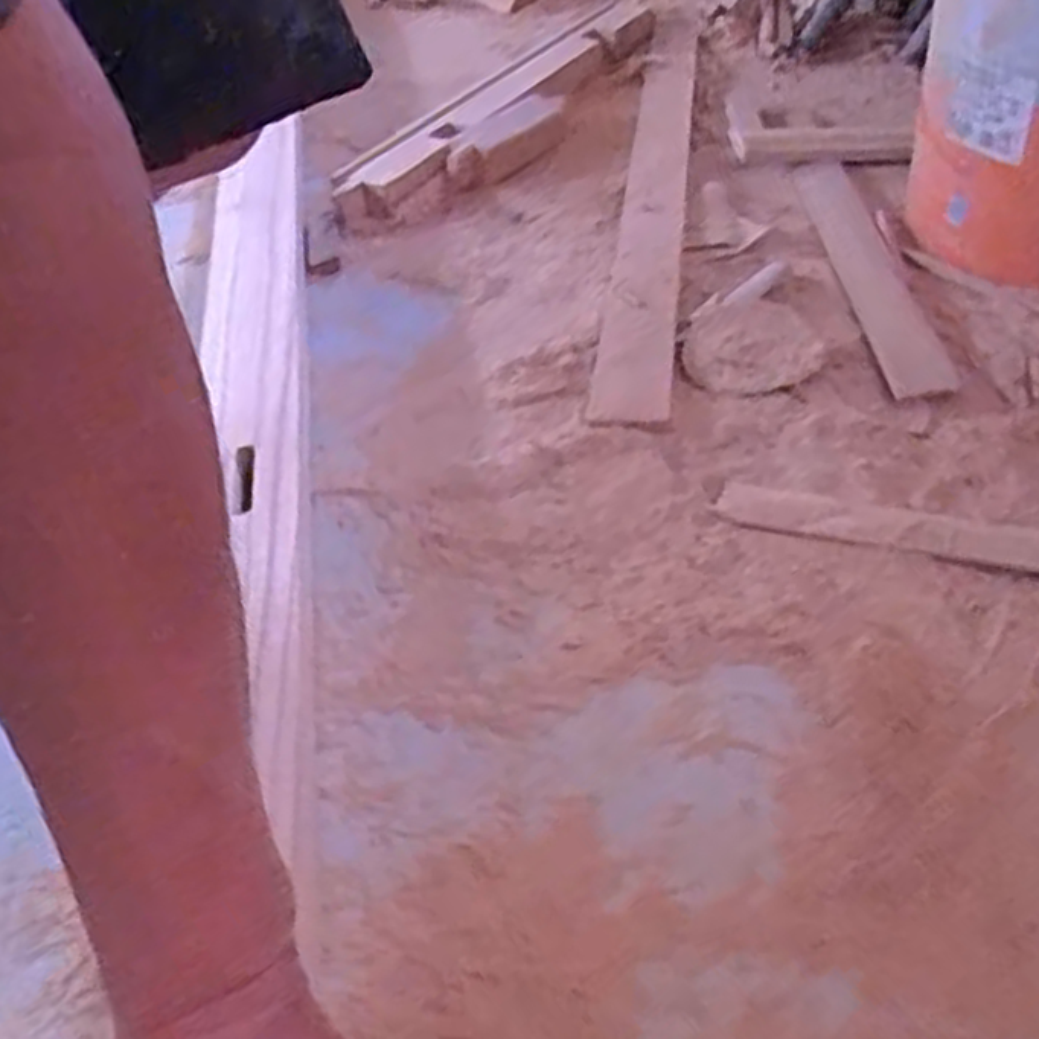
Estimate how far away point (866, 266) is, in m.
0.853
